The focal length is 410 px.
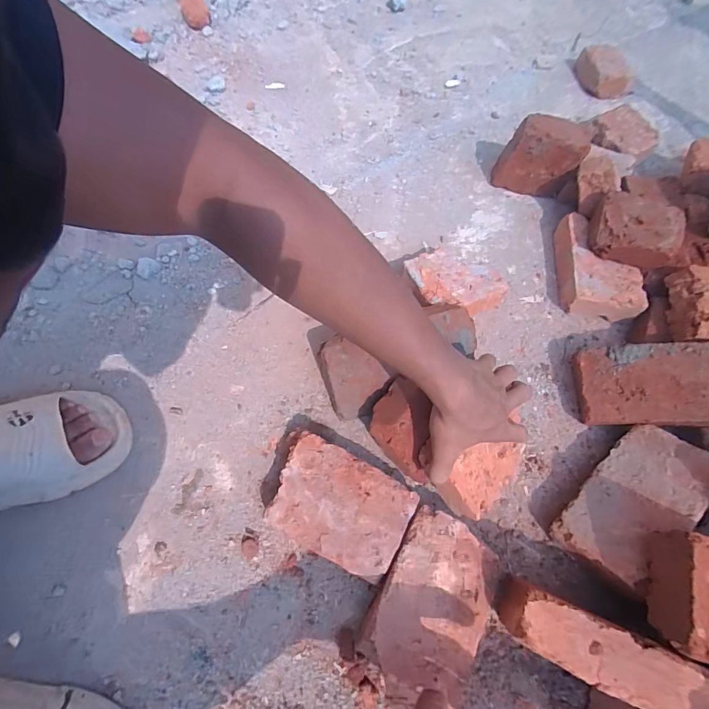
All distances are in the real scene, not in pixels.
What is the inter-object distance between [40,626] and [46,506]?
0.383ft

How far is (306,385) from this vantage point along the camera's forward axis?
21.68 inches

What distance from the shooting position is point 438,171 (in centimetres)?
70.8

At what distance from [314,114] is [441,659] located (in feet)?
2.708

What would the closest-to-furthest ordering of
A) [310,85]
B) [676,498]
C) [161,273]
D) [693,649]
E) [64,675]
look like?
[693,649]
[64,675]
[676,498]
[161,273]
[310,85]

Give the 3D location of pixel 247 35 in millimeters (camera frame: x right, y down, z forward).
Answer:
(-217, -648, 841)

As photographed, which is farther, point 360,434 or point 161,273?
point 161,273

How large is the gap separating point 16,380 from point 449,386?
54.0 cm

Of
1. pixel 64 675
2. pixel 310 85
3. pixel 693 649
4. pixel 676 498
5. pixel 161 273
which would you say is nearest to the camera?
pixel 693 649

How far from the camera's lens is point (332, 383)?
48.4cm

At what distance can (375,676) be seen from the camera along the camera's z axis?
417mm

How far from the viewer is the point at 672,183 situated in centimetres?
67.3

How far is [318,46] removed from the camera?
2.645 ft

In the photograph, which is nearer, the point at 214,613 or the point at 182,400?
the point at 214,613

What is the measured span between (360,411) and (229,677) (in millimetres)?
299

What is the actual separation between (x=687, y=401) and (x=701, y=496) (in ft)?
0.352

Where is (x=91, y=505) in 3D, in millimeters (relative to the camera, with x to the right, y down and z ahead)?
(-295, 169, 465)

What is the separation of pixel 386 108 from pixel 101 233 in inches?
21.00

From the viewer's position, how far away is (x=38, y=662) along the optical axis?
40.5 cm

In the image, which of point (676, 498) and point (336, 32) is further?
point (336, 32)

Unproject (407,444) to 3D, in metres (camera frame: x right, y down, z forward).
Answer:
(0.057, 0.096, 0.444)

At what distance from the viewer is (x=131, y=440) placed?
49.6 centimetres

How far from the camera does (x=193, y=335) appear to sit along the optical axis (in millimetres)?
567
